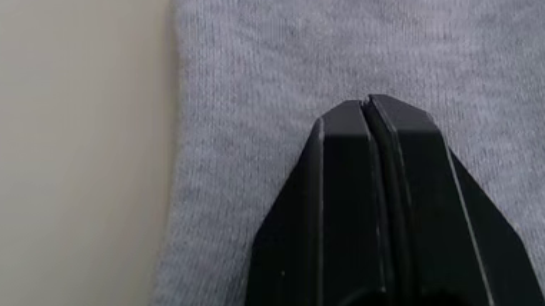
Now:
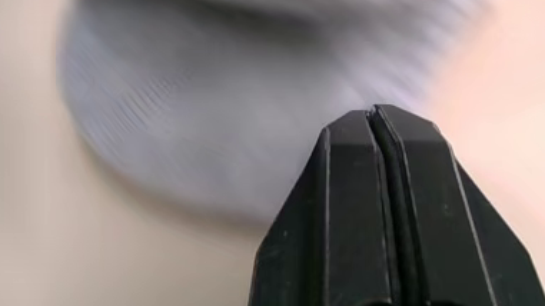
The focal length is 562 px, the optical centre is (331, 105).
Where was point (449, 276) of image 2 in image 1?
on the gripper
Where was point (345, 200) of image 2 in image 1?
on the gripper
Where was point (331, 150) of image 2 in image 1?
on the gripper
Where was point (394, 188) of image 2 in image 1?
on the gripper
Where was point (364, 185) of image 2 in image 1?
on the gripper
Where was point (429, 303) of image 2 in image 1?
on the gripper
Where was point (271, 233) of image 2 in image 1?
on the gripper
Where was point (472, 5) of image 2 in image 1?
moved
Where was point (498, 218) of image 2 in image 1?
on the gripper
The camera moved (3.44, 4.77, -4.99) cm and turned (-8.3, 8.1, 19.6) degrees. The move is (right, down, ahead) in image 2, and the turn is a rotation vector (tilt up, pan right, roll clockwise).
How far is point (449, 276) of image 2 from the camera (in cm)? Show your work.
Same point in image 1: it moves with the camera, so can't triangulate
Depth by eye ≈ 5.7 cm
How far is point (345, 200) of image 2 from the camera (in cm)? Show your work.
Same point in image 1: it moves with the camera, so can't triangulate
Depth by eye ≈ 6.5 cm
